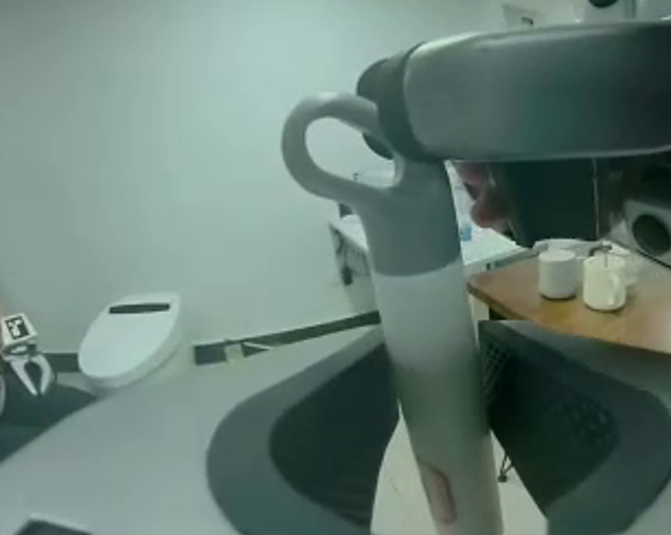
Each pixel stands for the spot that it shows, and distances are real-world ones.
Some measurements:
[request] Can you estimate how far the spot at pixel (264, 255) is from the spot at pixel (134, 211)?
[reply] Looks like 0.78 metres.
[request] From where this photo was taken, how far away is the spot at pixel (189, 349)?
[reply] I'd estimate 1.76 metres.
[request] the depth at the spot at pixel (167, 205)?
[reply] Maybe 1.87 metres.
[request] Give the depth of the spot at pixel (527, 14) relative to the camera.
[reply] Around 1.72 metres.
[request] Quick one: depth of the spot at pixel (176, 117)?
[reply] Maybe 1.74 metres.
